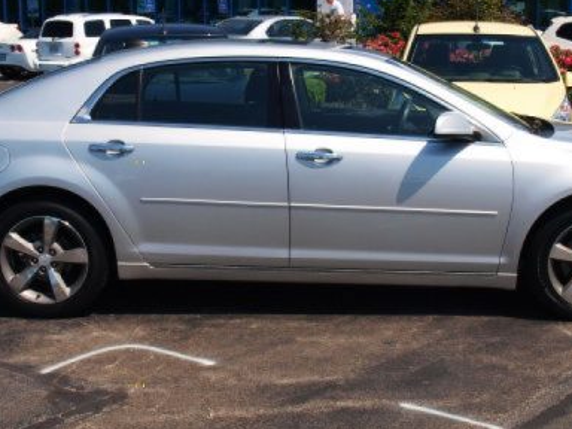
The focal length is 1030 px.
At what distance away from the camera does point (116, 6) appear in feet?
111

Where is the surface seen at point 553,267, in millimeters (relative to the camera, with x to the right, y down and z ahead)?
(1502, 297, 5774)

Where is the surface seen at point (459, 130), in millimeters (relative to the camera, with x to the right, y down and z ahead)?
(950, -461, 5641)

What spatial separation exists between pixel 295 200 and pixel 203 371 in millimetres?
1151

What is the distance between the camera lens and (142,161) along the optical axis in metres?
5.78

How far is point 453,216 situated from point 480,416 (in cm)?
150

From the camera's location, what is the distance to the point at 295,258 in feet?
19.1

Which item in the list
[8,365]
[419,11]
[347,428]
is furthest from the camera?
[419,11]

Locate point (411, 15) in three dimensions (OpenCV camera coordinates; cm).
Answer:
(169, -267, 1384)

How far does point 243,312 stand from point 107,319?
0.79 meters

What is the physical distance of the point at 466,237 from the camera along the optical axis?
575 cm

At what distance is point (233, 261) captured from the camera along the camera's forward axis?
5.85 meters

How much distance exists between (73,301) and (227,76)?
5.09 ft

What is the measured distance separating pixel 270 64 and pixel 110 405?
7.35 ft

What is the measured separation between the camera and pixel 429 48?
1014cm

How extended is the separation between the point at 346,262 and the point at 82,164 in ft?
5.17

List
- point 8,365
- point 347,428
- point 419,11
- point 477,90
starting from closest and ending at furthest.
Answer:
1. point 347,428
2. point 8,365
3. point 477,90
4. point 419,11

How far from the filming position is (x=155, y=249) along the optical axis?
5.85 m

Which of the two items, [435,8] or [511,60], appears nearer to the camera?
[511,60]

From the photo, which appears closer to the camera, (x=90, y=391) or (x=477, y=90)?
(x=90, y=391)

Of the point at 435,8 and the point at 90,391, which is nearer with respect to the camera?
the point at 90,391

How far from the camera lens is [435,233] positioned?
5734 mm

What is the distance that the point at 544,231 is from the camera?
5737 mm
